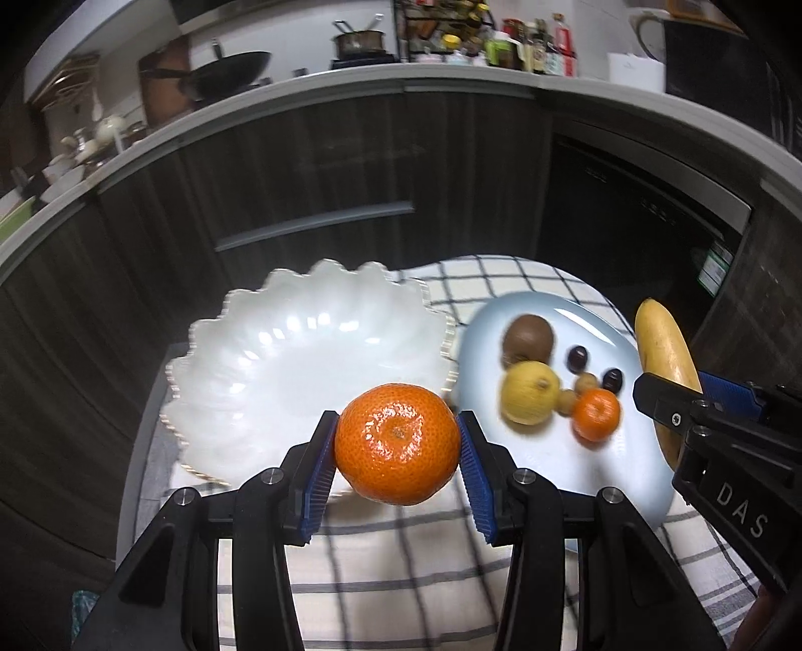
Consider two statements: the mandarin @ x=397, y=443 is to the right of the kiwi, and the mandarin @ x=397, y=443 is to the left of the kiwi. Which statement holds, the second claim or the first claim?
The second claim.
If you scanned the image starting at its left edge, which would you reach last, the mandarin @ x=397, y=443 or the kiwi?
The kiwi.
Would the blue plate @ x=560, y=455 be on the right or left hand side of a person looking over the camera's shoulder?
Right.
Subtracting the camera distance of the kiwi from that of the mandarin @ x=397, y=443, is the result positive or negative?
Negative.
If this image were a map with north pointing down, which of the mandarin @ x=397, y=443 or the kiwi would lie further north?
The mandarin.
